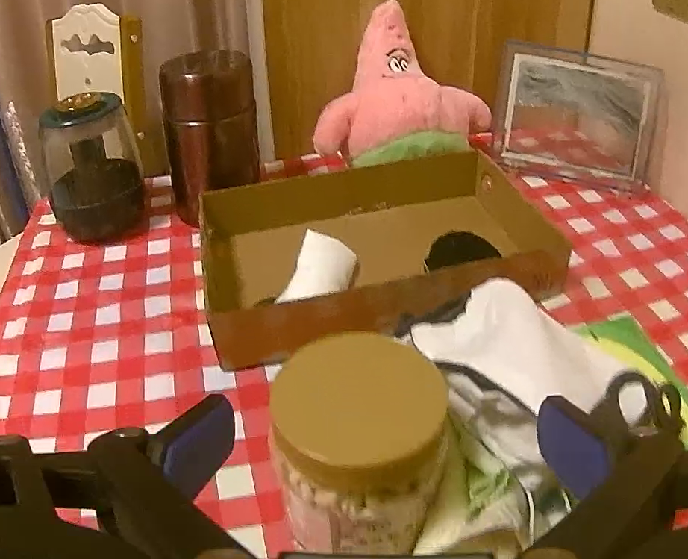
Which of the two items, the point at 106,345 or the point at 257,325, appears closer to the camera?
the point at 257,325

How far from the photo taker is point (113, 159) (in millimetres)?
594

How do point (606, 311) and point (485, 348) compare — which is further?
point (606, 311)

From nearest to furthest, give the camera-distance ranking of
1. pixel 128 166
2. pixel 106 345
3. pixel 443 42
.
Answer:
pixel 106 345 < pixel 128 166 < pixel 443 42

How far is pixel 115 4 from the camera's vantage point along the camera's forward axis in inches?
51.89

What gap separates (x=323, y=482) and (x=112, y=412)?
0.253 metres

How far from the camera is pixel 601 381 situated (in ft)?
0.983

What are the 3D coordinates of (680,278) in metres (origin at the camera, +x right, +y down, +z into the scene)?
(0.368, 0.000, 0.532)

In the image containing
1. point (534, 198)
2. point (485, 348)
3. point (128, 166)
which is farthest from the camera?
point (534, 198)

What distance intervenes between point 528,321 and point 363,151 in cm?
38.4

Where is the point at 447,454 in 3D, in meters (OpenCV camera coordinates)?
(0.060, 0.103, 0.313)

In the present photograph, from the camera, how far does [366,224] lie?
636 mm

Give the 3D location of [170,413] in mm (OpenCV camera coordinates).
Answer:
(-144, 110, 434)

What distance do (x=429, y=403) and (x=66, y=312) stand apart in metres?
0.421

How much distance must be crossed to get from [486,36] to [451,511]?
26.30 inches

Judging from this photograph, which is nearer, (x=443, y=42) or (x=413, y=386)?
(x=413, y=386)

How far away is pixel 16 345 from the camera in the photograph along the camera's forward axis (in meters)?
0.489

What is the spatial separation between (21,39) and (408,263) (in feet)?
4.535

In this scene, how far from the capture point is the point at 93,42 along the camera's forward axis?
1.053 m

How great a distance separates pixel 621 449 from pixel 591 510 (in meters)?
0.028

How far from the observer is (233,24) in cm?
140.3

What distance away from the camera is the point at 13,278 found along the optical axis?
57.4 cm

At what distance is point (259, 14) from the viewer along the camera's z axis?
26.31 inches
